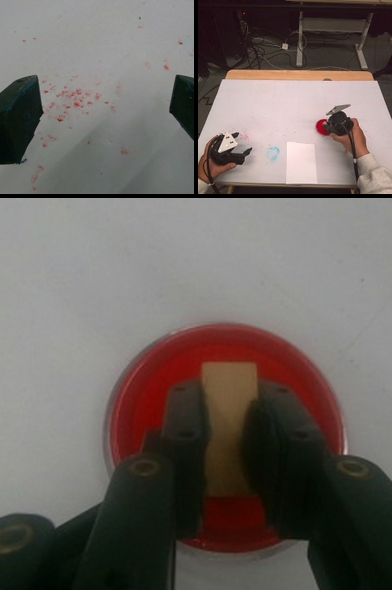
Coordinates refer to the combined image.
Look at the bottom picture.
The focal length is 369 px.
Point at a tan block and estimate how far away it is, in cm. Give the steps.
Pixel: (229, 418)
Edge pixels: (230, 362), (230, 496)
Apparent size = 496 - 362 = 134 px
Physical size ≈ 3.4 cm
Depth = focal length * physical size / apparent size = 369 * 3.4 / 134 = 9.4 cm
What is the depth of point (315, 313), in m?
0.151
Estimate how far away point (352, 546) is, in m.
0.056
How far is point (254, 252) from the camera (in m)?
0.160
